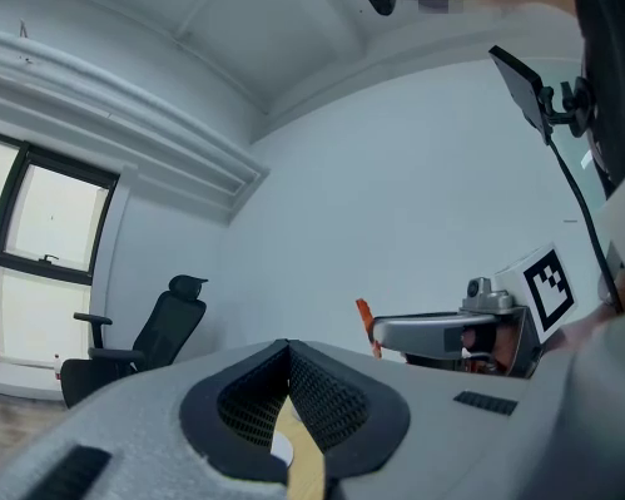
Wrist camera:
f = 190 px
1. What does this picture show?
It shows a wide-angle view from a gripper with black textured fingers in a pale room, with an office chair on the left and another device with a black-and-white marker on the right.
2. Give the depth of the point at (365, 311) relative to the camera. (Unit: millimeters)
177 millimeters
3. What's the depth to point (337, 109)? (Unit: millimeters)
1266 millimeters
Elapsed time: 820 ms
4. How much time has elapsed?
The elapsed time is 820 ms.
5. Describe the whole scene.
A gripper with dark, mesh-textured fingers fills the bottom of the view, in a room with plain pale walls and pipes near the ceiling. A black office chair stands near a dark-framed window on the left. On the right are another grey device, a cube with a black-and-white square marker, and a dark flat panel on a mount with a cable.
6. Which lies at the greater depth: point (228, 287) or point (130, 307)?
point (228, 287)
